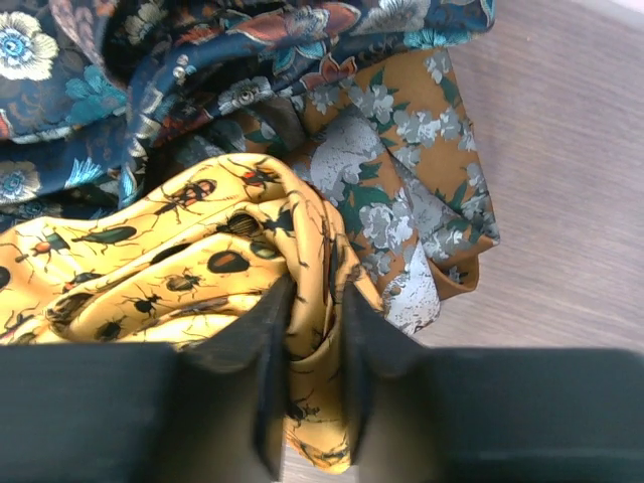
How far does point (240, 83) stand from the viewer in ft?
0.545

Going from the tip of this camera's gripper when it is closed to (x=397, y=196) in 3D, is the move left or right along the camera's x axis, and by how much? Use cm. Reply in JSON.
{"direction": "right", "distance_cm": 3.3}

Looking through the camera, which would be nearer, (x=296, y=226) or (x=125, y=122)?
(x=296, y=226)

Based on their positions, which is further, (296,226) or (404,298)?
(404,298)

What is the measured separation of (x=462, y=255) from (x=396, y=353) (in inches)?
4.80

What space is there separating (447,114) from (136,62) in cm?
13.6

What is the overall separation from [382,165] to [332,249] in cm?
5.1

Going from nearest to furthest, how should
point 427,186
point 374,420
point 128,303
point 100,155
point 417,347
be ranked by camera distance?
point 374,420, point 417,347, point 128,303, point 100,155, point 427,186

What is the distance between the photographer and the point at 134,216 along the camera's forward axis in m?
0.141

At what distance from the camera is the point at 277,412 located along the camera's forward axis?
0.256 ft

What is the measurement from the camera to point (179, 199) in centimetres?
13.9

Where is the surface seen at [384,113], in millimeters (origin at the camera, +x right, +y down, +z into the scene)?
(30, -62, 191)

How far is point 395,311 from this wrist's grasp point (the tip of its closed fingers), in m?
0.039

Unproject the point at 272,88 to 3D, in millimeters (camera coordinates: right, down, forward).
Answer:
(-22, -65, 166)

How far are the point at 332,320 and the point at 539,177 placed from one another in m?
0.162

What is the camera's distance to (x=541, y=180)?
213 mm

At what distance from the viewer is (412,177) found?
189mm

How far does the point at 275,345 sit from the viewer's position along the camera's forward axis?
85 mm

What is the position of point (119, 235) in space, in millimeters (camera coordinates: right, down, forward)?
(-76, -2, 145)

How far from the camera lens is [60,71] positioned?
155mm

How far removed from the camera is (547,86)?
7.92 inches

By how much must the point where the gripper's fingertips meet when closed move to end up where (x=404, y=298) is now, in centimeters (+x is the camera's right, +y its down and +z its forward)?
(3.7, 0.6, 1.7)

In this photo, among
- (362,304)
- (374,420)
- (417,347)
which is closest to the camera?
(374,420)

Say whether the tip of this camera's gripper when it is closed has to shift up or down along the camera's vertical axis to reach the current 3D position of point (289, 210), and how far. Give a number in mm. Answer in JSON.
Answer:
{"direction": "up", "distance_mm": 28}

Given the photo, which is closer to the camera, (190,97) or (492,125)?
(190,97)

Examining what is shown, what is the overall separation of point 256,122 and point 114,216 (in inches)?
2.76

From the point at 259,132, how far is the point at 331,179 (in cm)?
4.2
